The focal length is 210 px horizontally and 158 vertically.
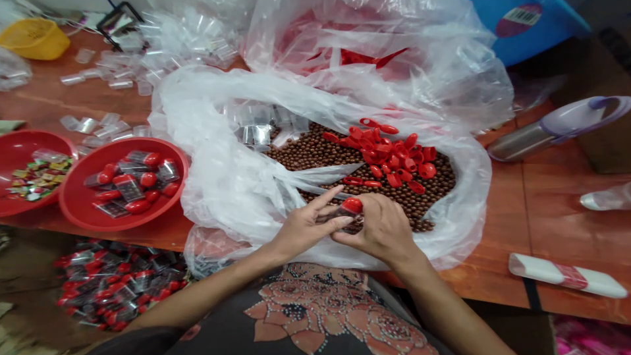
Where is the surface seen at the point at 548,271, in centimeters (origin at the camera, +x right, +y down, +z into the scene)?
(40.3, 21.8, 36.8)

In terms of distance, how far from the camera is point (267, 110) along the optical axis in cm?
49.2

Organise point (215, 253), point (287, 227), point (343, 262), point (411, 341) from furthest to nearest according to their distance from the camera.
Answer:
point (215, 253), point (343, 262), point (287, 227), point (411, 341)

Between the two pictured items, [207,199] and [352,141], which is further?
[352,141]

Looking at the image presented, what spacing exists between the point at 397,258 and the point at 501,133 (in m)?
0.494

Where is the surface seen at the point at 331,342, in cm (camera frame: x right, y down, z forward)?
(1.3, 17.5, 14.7)

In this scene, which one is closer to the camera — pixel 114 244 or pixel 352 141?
pixel 352 141

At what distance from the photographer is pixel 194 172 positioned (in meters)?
0.321

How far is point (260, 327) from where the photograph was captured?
0.151 metres

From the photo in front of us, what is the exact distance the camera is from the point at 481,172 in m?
0.378

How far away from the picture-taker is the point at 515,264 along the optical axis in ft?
1.265

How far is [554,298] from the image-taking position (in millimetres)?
373

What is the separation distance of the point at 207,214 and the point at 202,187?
65 mm

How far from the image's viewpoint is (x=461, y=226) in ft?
1.206

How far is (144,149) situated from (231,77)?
10.92 inches

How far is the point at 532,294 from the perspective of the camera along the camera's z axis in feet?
1.221

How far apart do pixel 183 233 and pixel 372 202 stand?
1.268 ft

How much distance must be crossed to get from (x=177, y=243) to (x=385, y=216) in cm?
41.2

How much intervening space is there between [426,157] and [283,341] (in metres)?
0.435

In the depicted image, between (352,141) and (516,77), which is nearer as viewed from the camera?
(352,141)

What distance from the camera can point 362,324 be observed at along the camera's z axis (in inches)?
6.65

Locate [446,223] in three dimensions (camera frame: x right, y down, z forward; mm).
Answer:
(241, 115, 392)

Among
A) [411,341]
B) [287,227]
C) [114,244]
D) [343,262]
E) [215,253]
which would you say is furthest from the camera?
[114,244]
